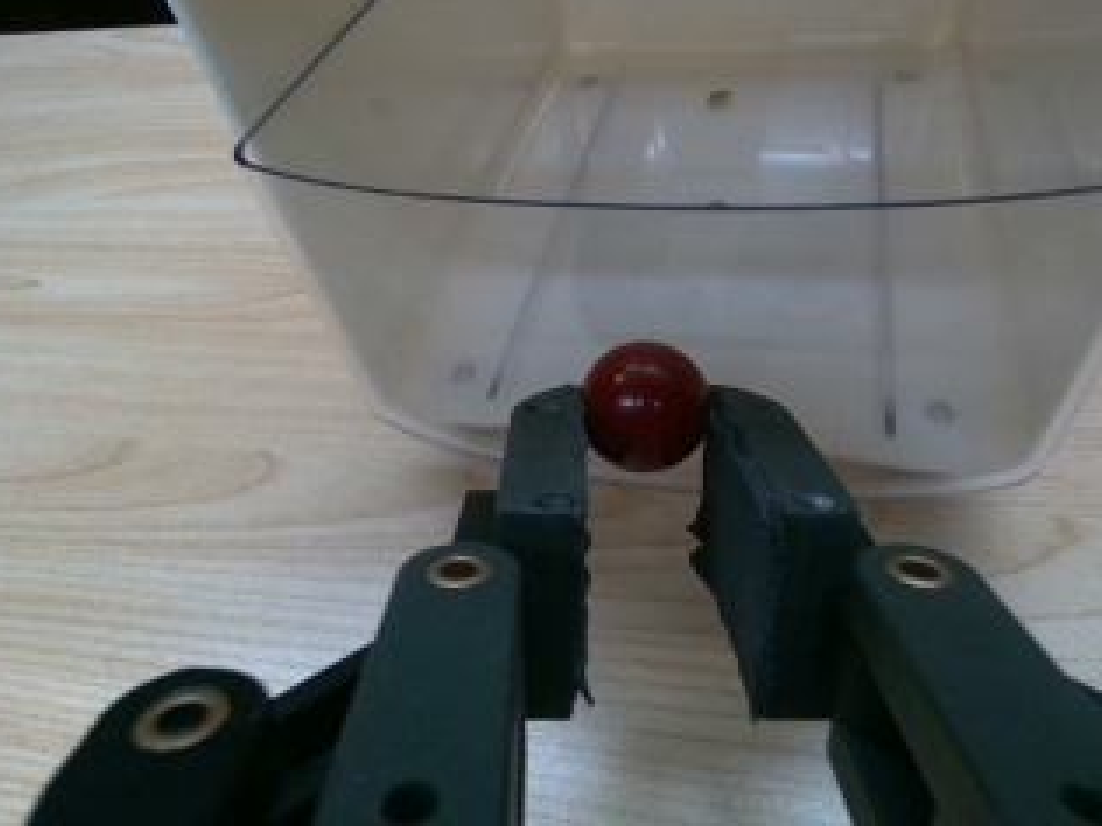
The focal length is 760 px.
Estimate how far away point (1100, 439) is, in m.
0.15
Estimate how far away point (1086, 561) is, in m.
0.14
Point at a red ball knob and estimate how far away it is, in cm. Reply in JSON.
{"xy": [641, 383], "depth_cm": 10.2}
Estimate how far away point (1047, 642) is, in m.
0.13
